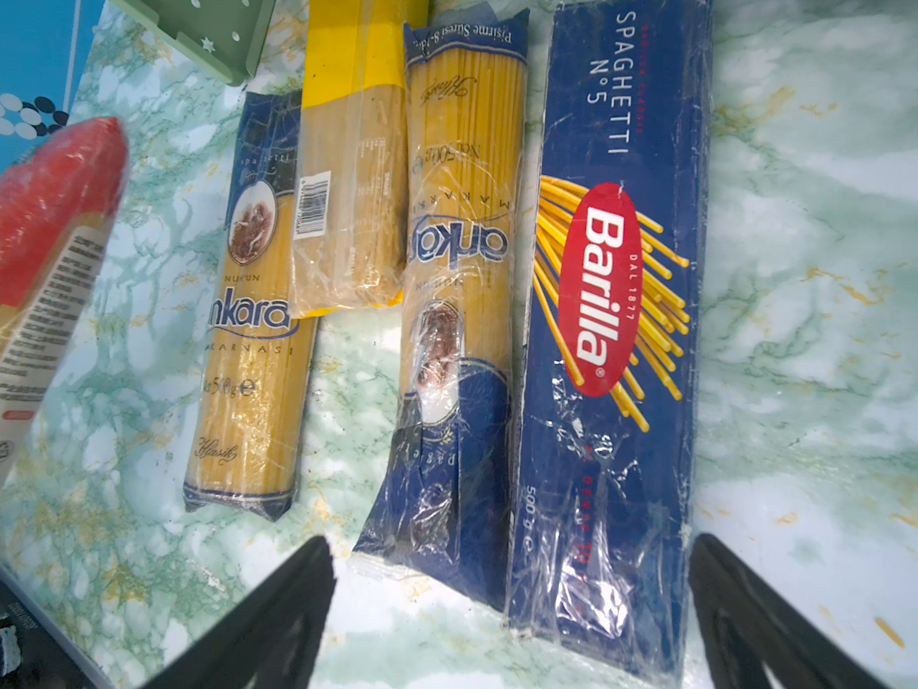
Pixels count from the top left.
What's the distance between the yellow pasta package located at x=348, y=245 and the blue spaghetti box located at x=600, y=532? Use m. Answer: 0.184 meters
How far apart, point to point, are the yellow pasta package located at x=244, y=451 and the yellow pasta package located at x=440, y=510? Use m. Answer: 0.143 meters
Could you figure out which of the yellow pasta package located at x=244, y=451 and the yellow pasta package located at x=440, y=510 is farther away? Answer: The yellow pasta package located at x=244, y=451
